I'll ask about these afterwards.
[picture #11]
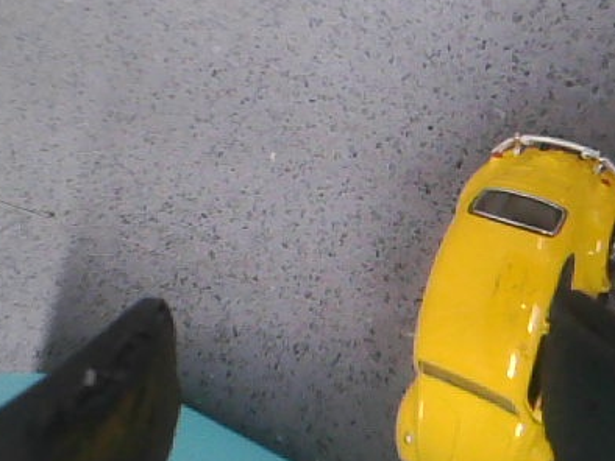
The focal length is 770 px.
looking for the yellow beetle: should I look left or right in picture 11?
Right.
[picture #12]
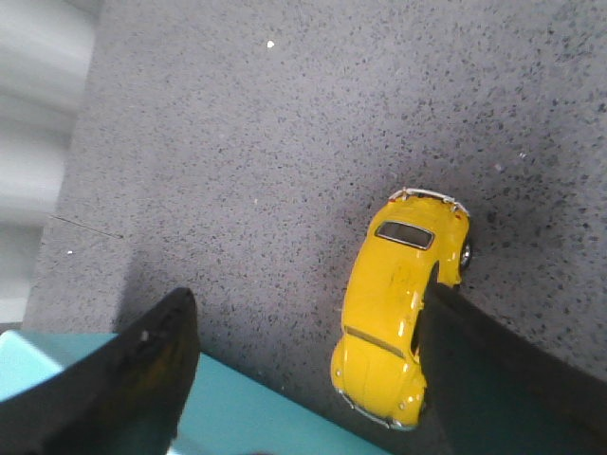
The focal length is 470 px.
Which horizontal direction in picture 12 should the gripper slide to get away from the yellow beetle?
Left.
